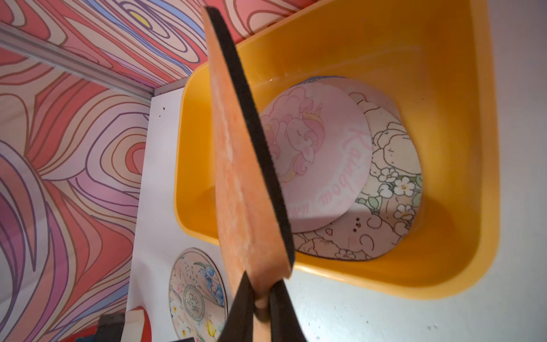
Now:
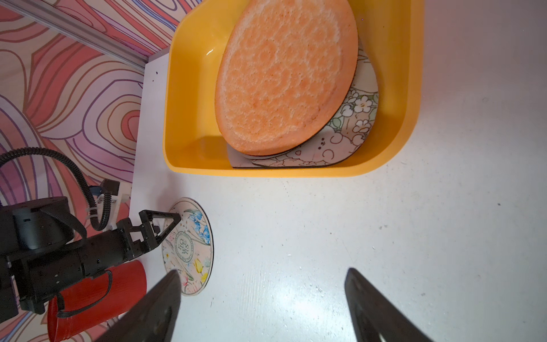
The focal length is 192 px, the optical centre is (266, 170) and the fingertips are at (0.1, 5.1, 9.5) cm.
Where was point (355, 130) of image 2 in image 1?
[396, 216]
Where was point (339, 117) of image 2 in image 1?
[376, 197]
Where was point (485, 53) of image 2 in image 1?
out of view
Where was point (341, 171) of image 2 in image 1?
[395, 289]
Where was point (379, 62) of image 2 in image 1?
[418, 140]
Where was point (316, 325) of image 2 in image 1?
out of view
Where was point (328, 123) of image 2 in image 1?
[363, 201]
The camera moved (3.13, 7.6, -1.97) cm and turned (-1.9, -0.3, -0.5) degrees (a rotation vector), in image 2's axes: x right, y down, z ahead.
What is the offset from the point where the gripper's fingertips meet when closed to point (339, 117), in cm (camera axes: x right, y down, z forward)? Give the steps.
In image 1: (376, 197)
Lens distortion: small, but non-square pixels can throw off triangulation
Depth: about 21.8 cm
Right of the camera: about 8.3 cm
Down from the camera: about -5.7 cm
From the fingertips = (right, down, depth) - fingertips = (8.3, -5.7, 21.8) - (0.1, 5.1, 9.5) = (8.2, -10.8, 12.3) cm
Between the fingers? no
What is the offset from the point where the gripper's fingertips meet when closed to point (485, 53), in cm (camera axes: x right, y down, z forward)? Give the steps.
In image 1: out of view, so can't triangulate
Depth: about 16.9 cm
Right of the camera: about 19.4 cm
Down from the camera: about -9.7 cm
From the fingertips = (right, down, depth) - fingertips = (19.4, -9.7, 16.9) - (0.1, 5.1, 9.5) = (19.3, -14.8, 7.4) cm
Between the fingers? no
